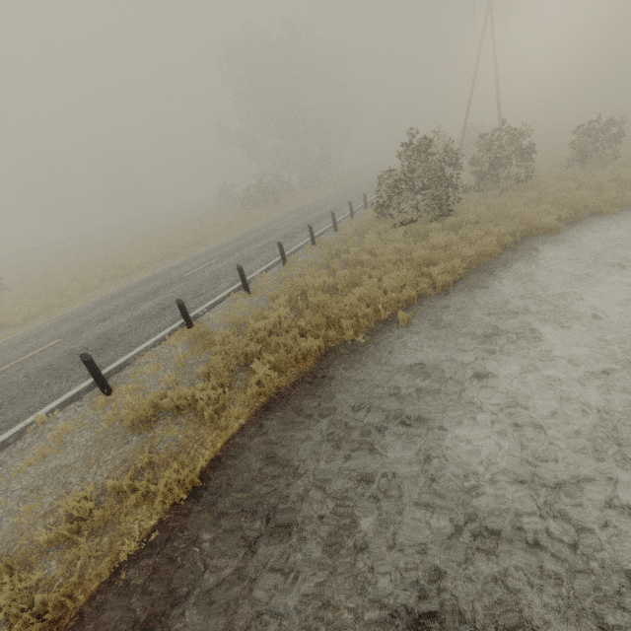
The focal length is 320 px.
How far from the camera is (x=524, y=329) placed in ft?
21.4

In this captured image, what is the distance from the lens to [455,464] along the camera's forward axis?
13.9 feet

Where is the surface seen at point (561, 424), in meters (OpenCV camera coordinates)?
(3.49, 1.54, 4.47)

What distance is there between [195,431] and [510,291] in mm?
7865

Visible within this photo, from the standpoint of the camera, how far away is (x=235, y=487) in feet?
14.9

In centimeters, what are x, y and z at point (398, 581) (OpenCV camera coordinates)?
(86, 273, 324)

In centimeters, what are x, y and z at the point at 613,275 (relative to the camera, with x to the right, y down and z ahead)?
(729, -98, 771)

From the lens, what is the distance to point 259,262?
44.3ft

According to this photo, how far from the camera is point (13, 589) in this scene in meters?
3.70

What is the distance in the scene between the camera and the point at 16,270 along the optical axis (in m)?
27.4

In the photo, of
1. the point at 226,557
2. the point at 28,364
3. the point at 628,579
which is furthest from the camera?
the point at 28,364

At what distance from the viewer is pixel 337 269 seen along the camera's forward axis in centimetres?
1102

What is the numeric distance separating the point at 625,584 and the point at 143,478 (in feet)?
19.0

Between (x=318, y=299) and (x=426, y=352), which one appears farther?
(x=318, y=299)

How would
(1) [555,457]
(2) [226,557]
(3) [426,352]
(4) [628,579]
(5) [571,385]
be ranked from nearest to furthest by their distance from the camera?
(4) [628,579], (2) [226,557], (1) [555,457], (5) [571,385], (3) [426,352]

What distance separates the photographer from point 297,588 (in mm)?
3350

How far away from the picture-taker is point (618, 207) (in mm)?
11422

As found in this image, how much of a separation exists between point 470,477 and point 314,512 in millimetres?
2057

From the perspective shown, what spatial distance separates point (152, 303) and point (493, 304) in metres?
10.8

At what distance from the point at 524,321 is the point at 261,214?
23.3 meters

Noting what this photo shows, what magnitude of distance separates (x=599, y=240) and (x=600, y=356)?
20.6ft

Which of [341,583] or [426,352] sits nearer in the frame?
[341,583]

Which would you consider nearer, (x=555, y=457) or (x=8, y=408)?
(x=555, y=457)
